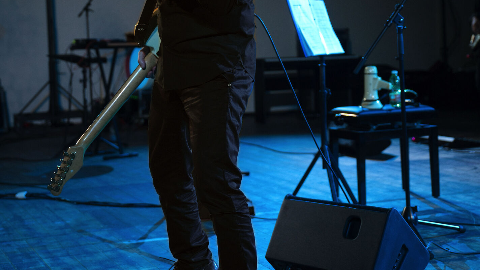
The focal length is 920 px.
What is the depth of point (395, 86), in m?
5.133
